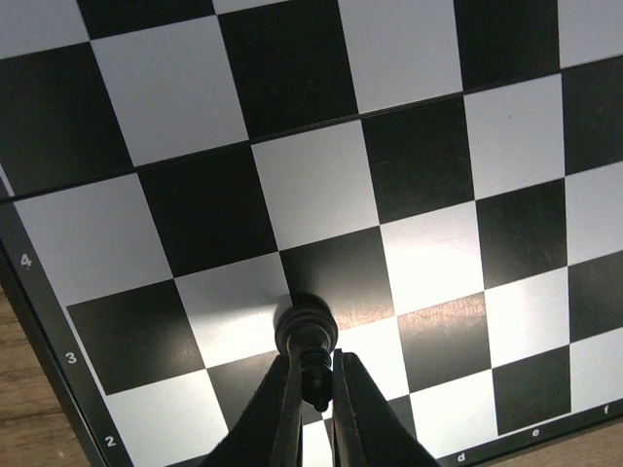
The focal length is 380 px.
Measured from the camera, the spot at (570, 85) is 115 mm away.
The distance from the spot at (110, 329) to the spot at (583, 228) is 156 mm.
As far as I can tell, the spot at (481, 415) is 142 mm from the camera.
In this image, the depth of the spot at (110, 329) is roughly 112 mm.
Along the camera's viewing axis, the spot at (583, 228) is 128 mm out.
Seen from the camera, the spot at (553, 17) lies at a depth of 109 mm.
In this image, the depth of the spot at (274, 349) is roughly 122 mm.
